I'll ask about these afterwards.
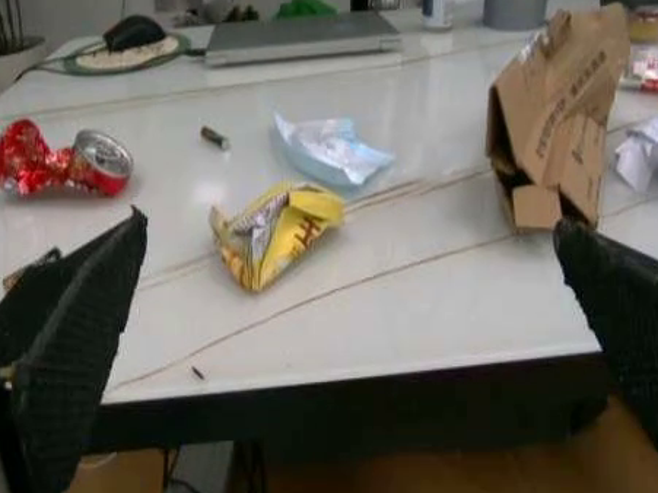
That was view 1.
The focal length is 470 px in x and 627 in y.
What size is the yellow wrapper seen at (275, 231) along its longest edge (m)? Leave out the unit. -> 0.096
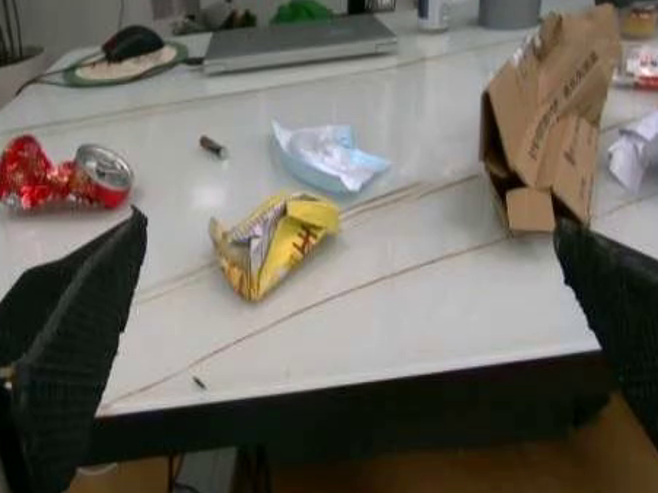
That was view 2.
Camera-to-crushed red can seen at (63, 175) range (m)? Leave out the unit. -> 0.451
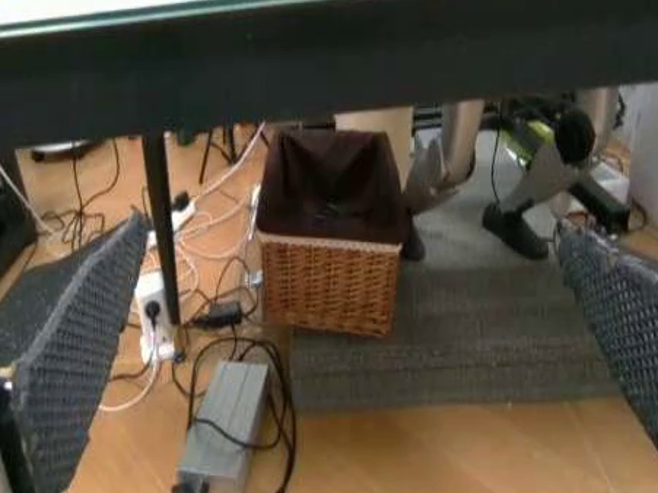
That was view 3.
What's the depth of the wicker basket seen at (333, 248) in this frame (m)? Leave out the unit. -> 0.998
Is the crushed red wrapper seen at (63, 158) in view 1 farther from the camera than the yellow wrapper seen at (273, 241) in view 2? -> yes
